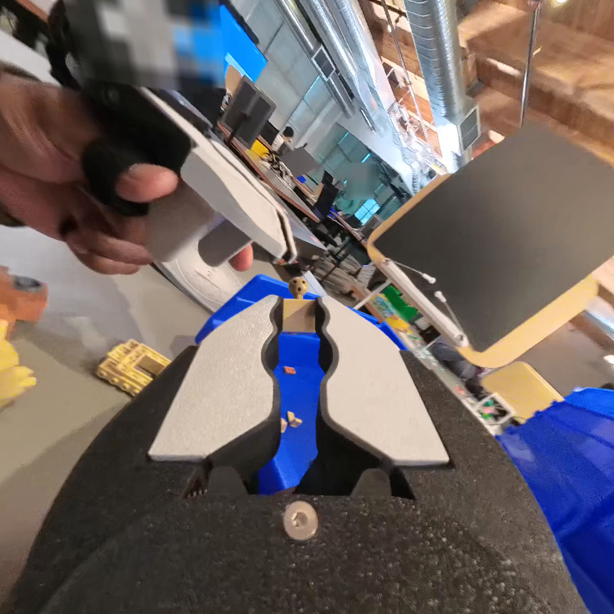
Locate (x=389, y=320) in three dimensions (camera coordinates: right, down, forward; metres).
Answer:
(0.502, 0.090, 1.777)

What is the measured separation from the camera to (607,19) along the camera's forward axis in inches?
101.47

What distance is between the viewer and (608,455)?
0.229 m

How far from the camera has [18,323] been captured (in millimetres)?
176

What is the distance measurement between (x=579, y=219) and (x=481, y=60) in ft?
16.092

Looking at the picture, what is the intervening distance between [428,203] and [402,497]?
61.9cm

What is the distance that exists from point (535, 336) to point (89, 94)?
606mm

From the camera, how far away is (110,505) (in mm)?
52

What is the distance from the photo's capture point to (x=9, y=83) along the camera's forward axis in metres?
0.137

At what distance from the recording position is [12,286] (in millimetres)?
170

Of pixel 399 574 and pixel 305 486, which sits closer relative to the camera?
pixel 399 574

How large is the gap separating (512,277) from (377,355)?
1.774ft

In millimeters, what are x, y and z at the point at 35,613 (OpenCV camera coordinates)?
(-39, 45, 39)

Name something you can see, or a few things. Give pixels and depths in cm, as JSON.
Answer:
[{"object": "black panel", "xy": [508, 234], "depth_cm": 53.8}, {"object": "grey table", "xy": [85, 321], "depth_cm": 21.0}]

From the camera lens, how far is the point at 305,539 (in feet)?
0.156

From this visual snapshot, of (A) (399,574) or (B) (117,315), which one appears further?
(B) (117,315)

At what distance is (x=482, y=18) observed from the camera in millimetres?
3274

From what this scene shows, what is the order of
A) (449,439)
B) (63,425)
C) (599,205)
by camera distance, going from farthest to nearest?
1. (599,205)
2. (63,425)
3. (449,439)
